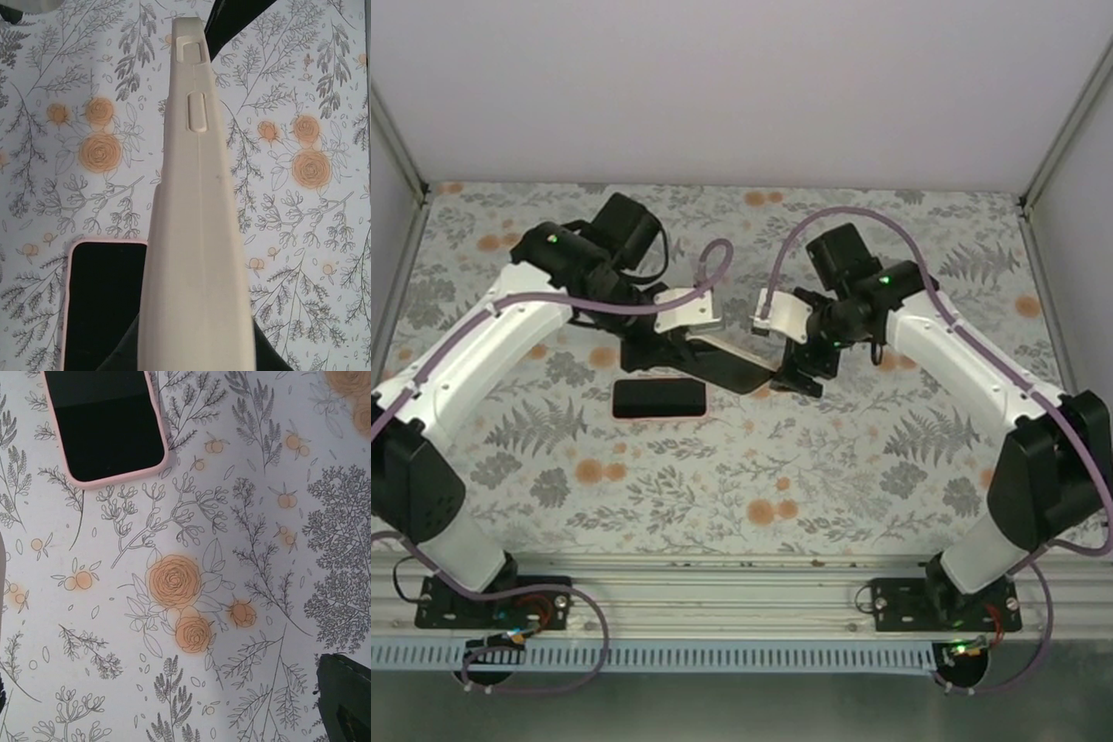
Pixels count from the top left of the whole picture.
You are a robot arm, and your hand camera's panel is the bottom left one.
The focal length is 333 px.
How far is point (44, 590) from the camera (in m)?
0.236
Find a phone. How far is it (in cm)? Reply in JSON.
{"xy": [105, 421], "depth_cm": 23.4}
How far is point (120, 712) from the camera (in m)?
0.235
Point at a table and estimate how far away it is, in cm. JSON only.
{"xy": [291, 626], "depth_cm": 24.7}
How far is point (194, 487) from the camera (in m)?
0.249
